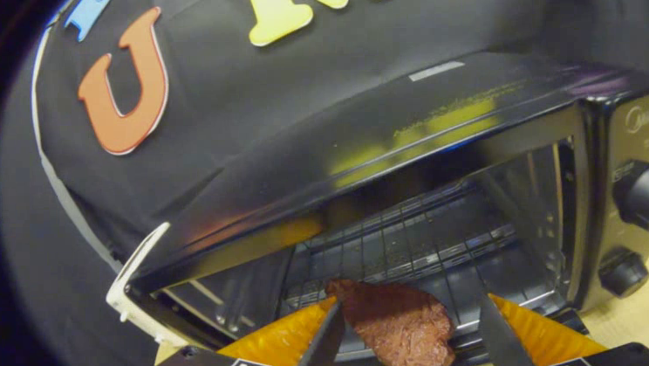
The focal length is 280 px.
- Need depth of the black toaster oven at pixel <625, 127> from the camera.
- 0.054 meters
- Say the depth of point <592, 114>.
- 0.059 meters
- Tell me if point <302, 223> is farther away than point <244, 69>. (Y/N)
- N
